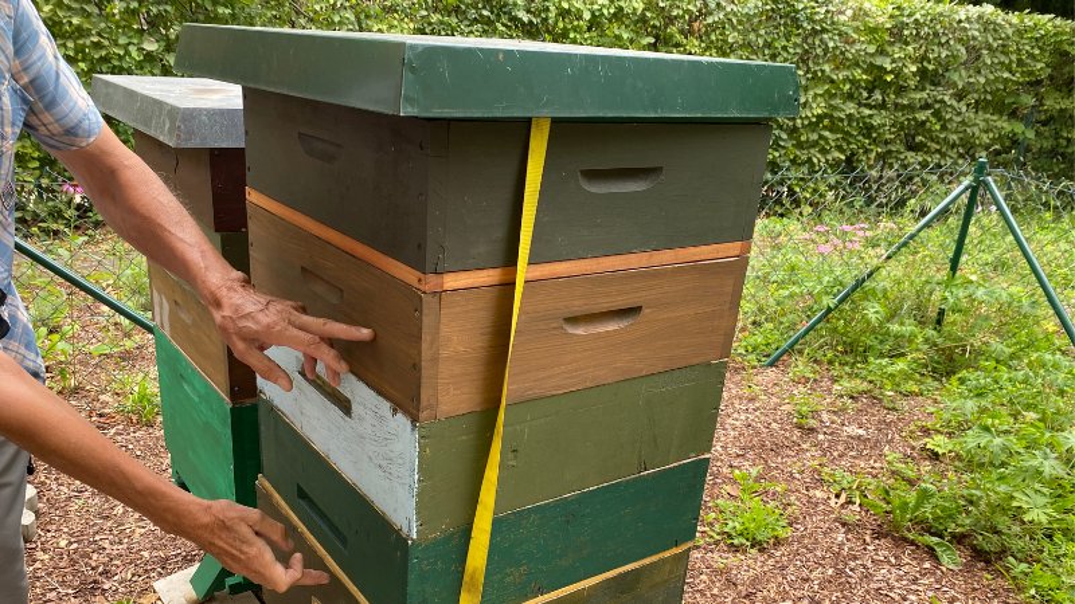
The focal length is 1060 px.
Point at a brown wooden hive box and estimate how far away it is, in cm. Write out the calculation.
Position in the image: (479, 320)
Endpoints: (253, 279), (728, 336)
Size in the image = sqrt((728 - 253)**2 + (336 - 279)**2) = 478 px
Actual size ~ 55.5 cm
Distance = focal length * actual size / size in the image = 1060 * 55.5 / 478 = 123.1 cm
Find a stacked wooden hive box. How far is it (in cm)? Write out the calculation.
Position in the image: (182, 321)
Endpoints: (178, 79), (218, 587)
Size in the image = sqrt((218 - 178)**2 + (587 - 79)**2) = 510 px
Actual size ~ 81.4 cm
Distance = focal length * actual size / size in the image = 1060 * 81.4 / 510 = 169.2 cm
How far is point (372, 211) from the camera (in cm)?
115.5
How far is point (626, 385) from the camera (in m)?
1.303
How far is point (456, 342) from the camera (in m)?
1.139
